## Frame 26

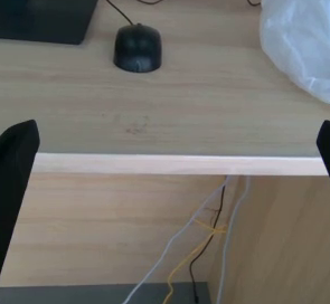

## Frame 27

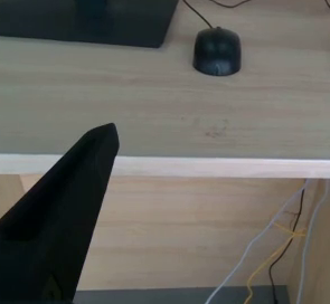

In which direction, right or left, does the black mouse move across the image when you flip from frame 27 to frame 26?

Left

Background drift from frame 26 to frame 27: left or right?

Right

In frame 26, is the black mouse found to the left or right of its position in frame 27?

Left

